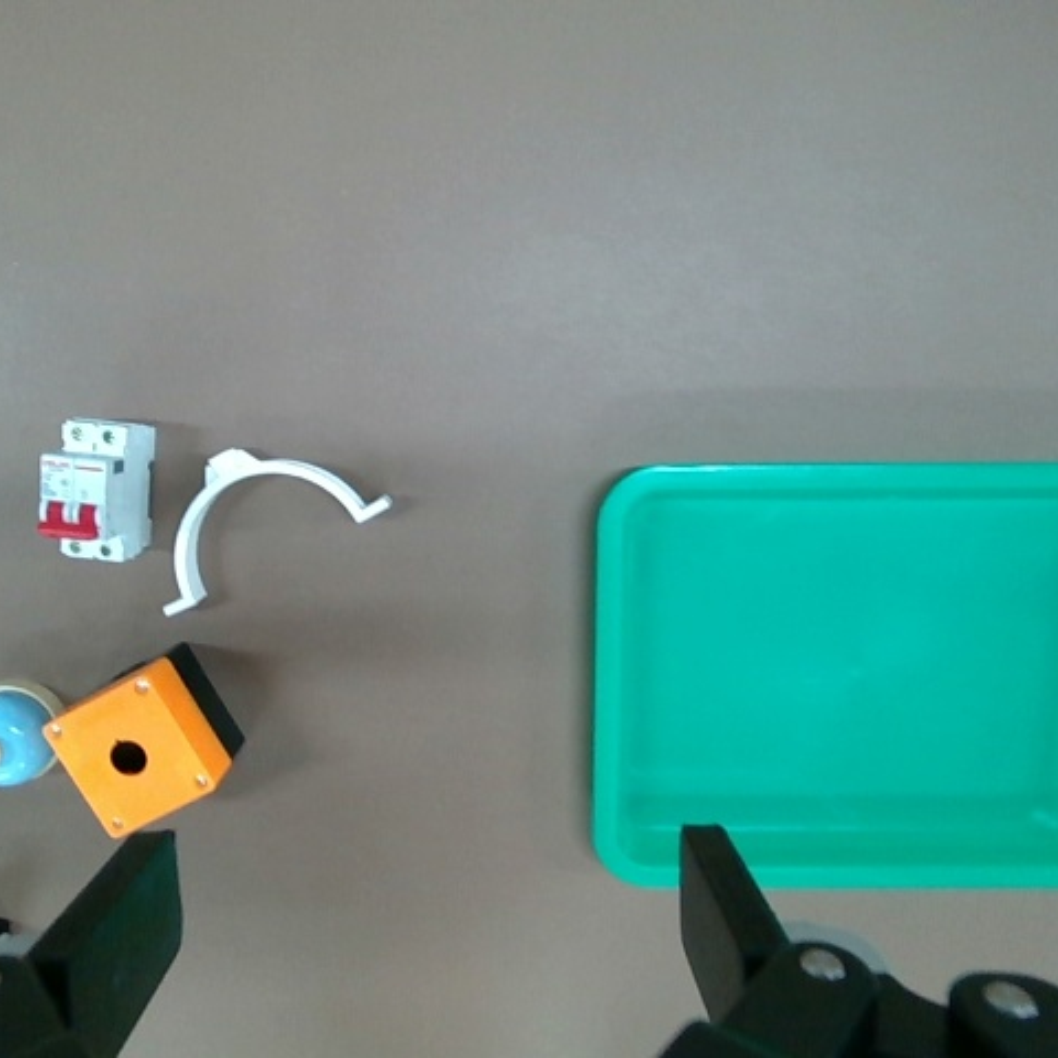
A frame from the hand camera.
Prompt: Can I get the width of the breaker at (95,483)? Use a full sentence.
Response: The breadth of the breaker at (95,483) is about 61 mm.

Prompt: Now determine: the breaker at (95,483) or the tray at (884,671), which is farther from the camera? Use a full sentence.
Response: When the breaker at (95,483) and the tray at (884,671) are compared by camera distance, the farther is the tray.

